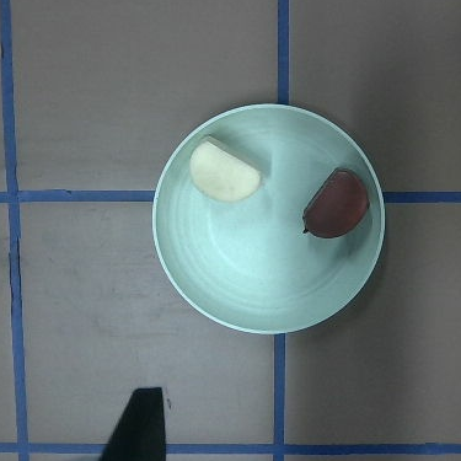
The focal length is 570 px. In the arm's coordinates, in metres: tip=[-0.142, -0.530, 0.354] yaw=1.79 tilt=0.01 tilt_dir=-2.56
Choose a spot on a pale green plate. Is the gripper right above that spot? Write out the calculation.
Pale green plate: pixel (241, 261)
Spot straight below the gripper: (287, 228)
Error right in the image ≈ -0.042 m
Error up in the image ≈ -0.031 m
Image right, in the arm's axes = (cos(yaw), sin(yaw)) = (cos(1.79), sin(1.79)) = (-0.217, 0.976)
Image up, in the arm's axes = (-sin(yaw), cos(yaw)) = (-0.976, -0.217)
Move = error right × image right + error up × image up = -0.042 × (-0.217, 0.976) + (-0.031) × (-0.976, -0.217) = (0.039, -0.034) m
New position = tip + move = (-0.142, -0.530) + (0.039, -0.034) = (-0.103, -0.564) m
Length of the move = √(0.039² + (-0.034)²) = 0.052 m
Lined up (within 0.02 m)? 0.052 ≥ 0.02, so no
